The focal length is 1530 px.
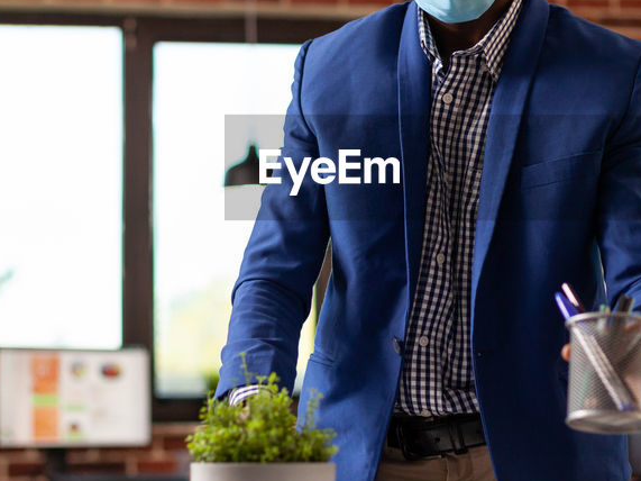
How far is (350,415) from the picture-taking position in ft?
5.31

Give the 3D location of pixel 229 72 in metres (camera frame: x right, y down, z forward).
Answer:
(-0.37, -0.69, 6.32)

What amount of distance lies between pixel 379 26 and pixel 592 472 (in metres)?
0.56

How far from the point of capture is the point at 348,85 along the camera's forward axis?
1715mm

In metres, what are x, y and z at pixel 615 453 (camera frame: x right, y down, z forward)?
(0.31, 0.23, 1.62)

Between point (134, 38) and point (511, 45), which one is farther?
point (134, 38)

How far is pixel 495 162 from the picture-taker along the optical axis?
159 centimetres

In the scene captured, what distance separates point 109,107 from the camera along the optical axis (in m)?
6.26

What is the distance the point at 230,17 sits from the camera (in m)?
6.29

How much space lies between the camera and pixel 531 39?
165 centimetres

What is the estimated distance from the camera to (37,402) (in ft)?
18.4

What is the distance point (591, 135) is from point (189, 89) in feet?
15.7

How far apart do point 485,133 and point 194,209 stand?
4.61 meters

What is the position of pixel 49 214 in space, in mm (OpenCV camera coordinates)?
(-1068, -107, 6182)

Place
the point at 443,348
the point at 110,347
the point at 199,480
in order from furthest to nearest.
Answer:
the point at 110,347 → the point at 443,348 → the point at 199,480

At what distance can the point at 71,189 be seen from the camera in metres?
6.21

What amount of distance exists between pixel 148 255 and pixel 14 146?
2.25ft

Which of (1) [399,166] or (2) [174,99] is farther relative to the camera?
(2) [174,99]

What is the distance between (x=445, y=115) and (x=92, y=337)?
4.67 meters

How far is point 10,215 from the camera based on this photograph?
617cm

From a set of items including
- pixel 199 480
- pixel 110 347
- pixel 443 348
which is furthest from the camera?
pixel 110 347

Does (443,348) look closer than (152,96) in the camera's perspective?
Yes

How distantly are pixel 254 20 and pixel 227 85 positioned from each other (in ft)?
0.95
